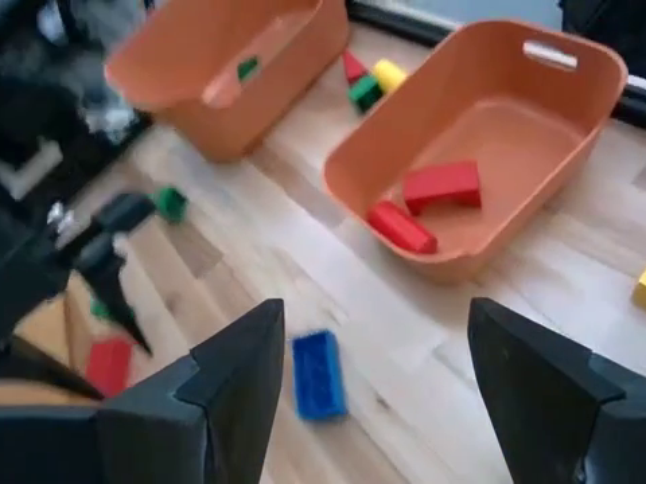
Tell me how the hand must move, in its own frame, to be at the blue block at (319, 391). Give it in cm. Answer in JSON. Count right and up and forward as positive.
=> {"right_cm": -2, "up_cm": -17, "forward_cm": 18}
Can you tell which is nearer the fingertips, the small green block at (364, 93) or the red block at (442, 182)? Answer in JSON.
=> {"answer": "red block"}
